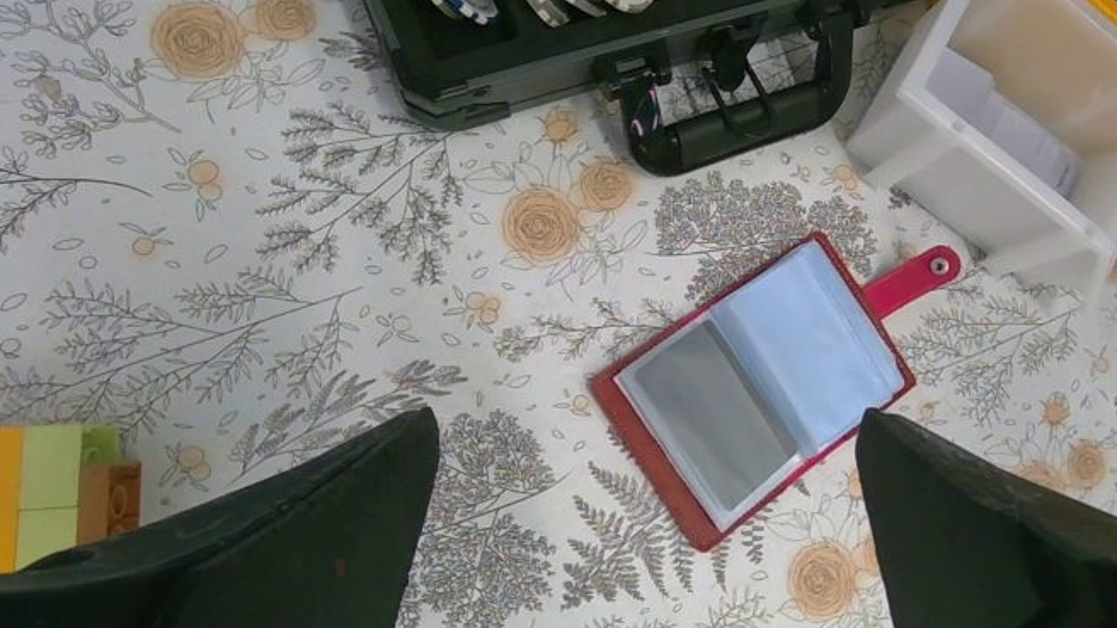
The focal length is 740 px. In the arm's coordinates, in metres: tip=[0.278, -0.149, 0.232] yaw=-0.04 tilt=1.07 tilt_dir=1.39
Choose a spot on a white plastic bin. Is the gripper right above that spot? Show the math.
White plastic bin: pixel (1082, 79)
Going straight down, the gripper lands at: (538, 453)
Offset right in the picture ≈ 0.296 m
Offset up in the picture ≈ 0.215 m
Picture right, in the arm's axes = (cos(yaw), sin(yaw)) = (cos(-0.04), sin(-0.04)) = (0.999, -0.040)
Picture up, in the arm's axes = (-sin(yaw), cos(yaw)) = (0.040, 0.999)
Move = offset right · picture right + offset up · picture up = 0.296 · (0.999, -0.040) + 0.215 · (0.040, 0.999) = (0.304, 0.203) m
New position = tip + move = (0.278, -0.149) + (0.304, 0.203) = (0.582, 0.054) m
Length of the move = √(0.304² + 0.203²) = 0.366 m
Lined up (within 0.02 m)? 0.366 ≥ 0.02, so no
